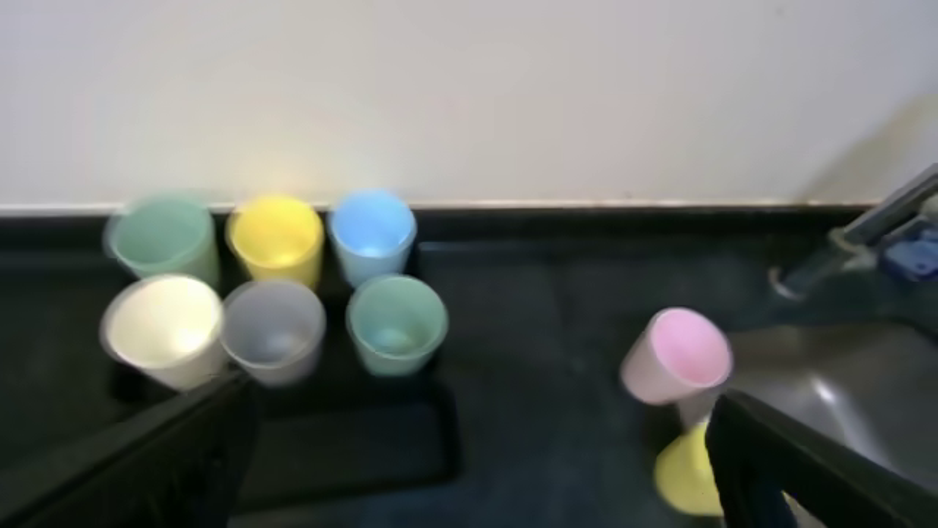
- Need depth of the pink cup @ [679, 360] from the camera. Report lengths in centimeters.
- 46.8 cm
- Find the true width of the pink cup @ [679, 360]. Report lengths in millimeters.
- 106 mm
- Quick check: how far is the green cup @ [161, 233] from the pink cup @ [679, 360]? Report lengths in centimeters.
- 49.5 cm
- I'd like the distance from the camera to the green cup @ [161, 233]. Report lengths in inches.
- 16.2 in
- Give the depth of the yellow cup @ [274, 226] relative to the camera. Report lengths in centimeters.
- 43.2 cm
